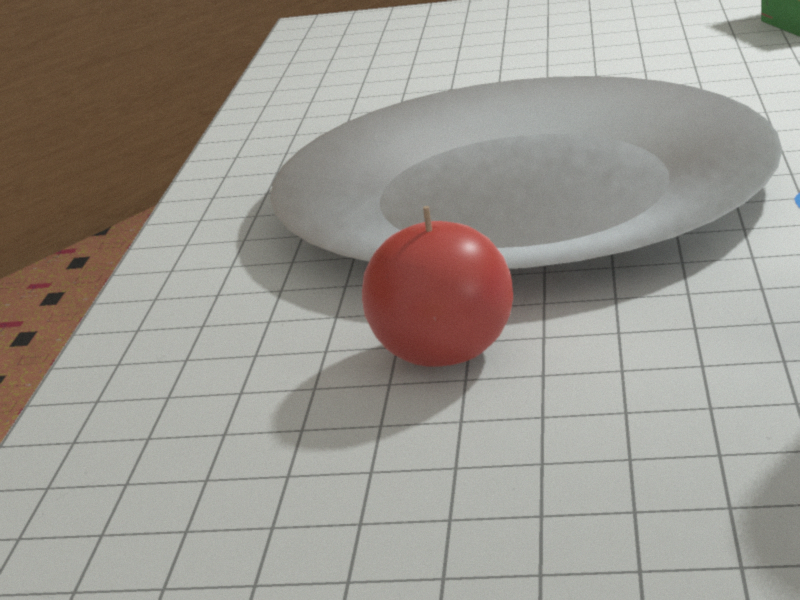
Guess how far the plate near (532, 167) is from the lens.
around 28.5 inches
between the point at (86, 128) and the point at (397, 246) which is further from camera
the point at (86, 128)
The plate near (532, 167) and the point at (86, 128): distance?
around 86.6 inches
